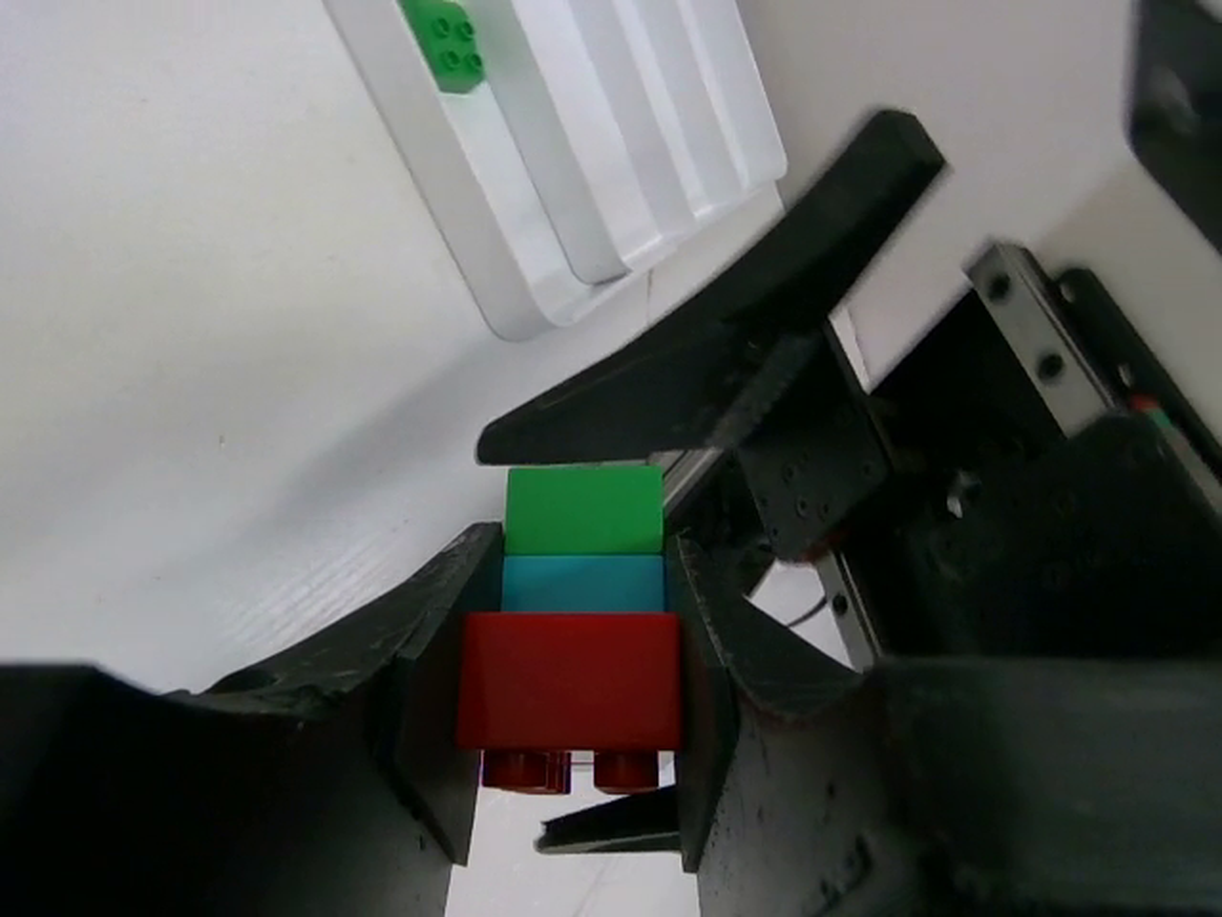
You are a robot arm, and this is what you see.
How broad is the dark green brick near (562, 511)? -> 1.7cm
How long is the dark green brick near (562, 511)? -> 3.1cm
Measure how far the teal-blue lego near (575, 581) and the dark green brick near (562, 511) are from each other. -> 1.5cm
